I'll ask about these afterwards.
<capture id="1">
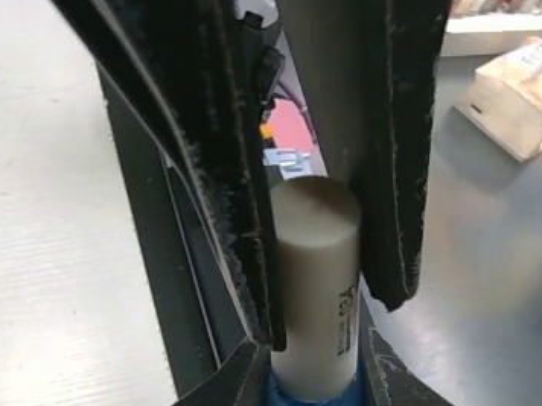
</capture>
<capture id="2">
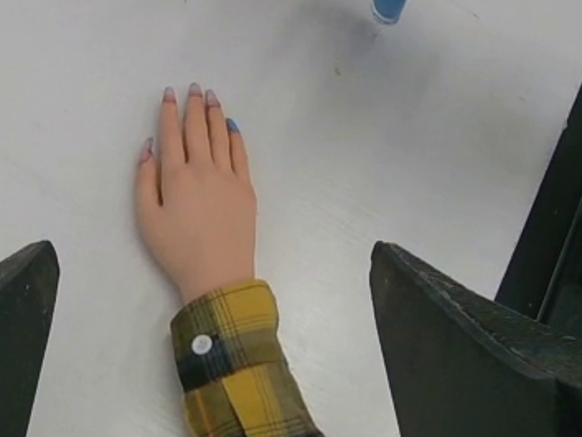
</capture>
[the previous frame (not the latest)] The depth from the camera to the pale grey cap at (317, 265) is 8.4cm.
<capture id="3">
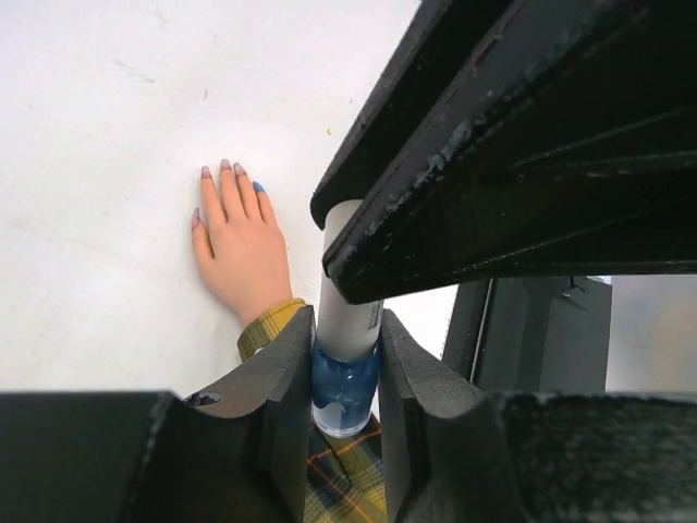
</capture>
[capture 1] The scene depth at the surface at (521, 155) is 62.9cm.
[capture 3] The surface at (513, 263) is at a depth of 7.7cm.
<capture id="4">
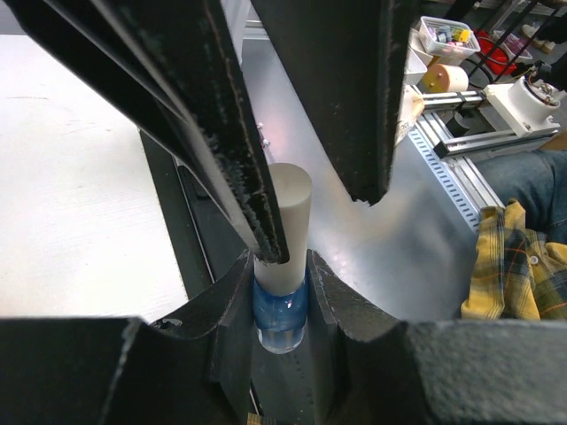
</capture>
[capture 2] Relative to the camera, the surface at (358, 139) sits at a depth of 53.7cm.
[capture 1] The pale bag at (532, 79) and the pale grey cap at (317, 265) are 59.9cm apart.
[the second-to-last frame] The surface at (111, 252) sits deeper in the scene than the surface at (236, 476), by 36.0cm.
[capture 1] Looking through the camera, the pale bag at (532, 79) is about 60.6cm away.
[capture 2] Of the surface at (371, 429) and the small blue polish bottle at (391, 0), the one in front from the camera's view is the surface at (371, 429).
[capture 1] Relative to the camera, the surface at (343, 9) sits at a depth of 7.0cm.
